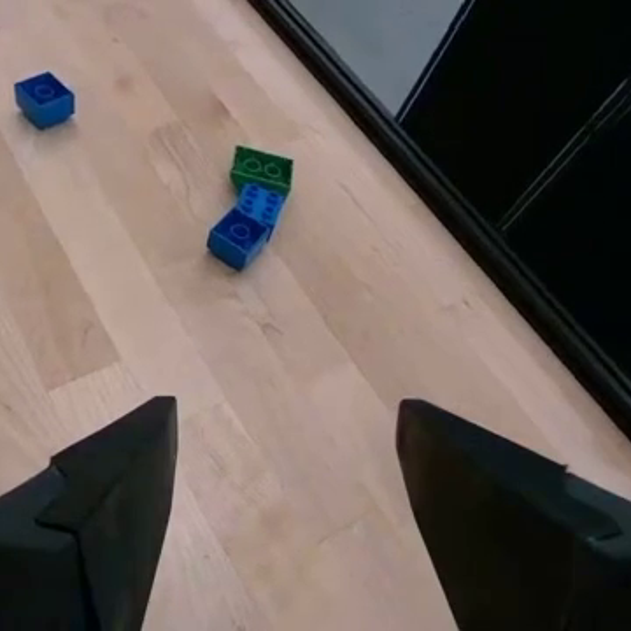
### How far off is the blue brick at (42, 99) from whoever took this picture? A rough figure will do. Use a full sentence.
Along the camera's viewing axis, the blue brick at (42, 99) is 17 inches out.

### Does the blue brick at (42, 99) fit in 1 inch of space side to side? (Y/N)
N

